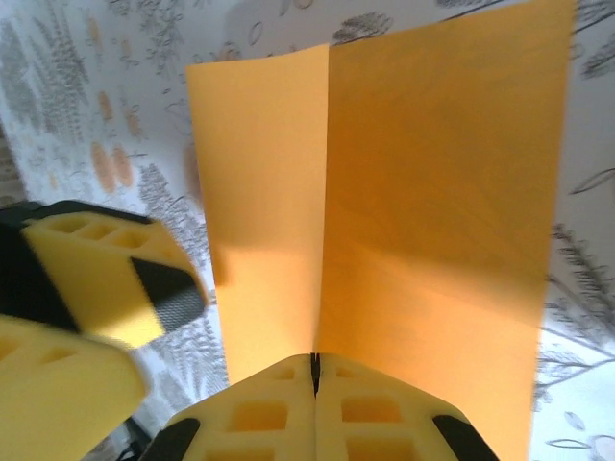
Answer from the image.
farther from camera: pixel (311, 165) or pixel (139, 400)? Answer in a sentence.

Comparing pixel (311, 165) with pixel (139, 400), the object at greater depth is pixel (311, 165).

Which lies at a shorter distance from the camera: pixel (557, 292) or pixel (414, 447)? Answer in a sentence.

The nearer to the camera, of pixel (557, 292) and pixel (414, 447), is pixel (414, 447).

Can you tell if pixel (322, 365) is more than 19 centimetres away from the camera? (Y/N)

N

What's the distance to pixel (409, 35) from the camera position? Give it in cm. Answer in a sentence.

Pixel (409, 35) has a depth from the camera of 9.4 centimetres.

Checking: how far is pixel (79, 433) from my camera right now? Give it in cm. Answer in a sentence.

The depth of pixel (79, 433) is 7.9 centimetres.

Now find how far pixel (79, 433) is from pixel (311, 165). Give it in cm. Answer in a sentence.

As the crow flies, pixel (311, 165) to pixel (79, 433) is 9.0 centimetres.

